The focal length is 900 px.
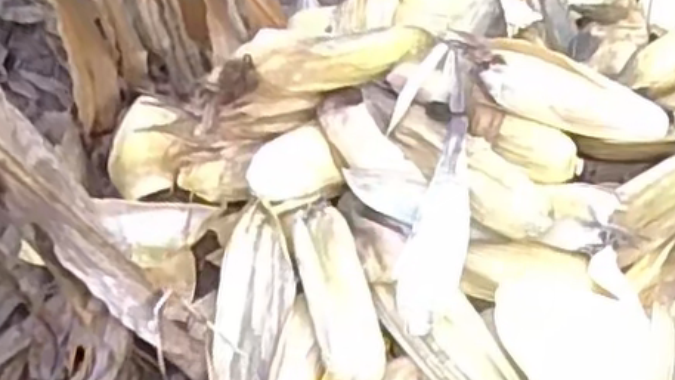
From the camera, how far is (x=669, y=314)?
866 millimetres

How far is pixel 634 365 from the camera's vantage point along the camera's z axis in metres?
0.80

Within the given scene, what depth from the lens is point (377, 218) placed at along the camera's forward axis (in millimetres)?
935

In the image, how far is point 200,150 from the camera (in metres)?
1.02

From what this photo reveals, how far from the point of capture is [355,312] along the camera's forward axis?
86.5 centimetres

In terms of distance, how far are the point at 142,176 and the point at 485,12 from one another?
411 millimetres

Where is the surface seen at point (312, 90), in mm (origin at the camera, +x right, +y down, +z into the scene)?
(-23, -103, 961)

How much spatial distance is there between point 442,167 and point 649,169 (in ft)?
0.72

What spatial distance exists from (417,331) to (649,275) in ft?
0.84

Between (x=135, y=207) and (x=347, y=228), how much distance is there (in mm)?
233

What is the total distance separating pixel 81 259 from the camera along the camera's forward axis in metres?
0.76

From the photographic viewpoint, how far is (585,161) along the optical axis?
948 millimetres

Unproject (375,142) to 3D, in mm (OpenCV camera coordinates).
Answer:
(43, -50, 970)

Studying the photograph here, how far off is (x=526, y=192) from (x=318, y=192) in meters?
0.23

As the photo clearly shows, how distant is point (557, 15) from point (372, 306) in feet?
1.54

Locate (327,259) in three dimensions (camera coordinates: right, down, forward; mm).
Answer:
(-8, 68, 887)

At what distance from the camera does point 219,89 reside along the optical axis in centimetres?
90.3

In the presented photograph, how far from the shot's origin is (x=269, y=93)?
94.0cm
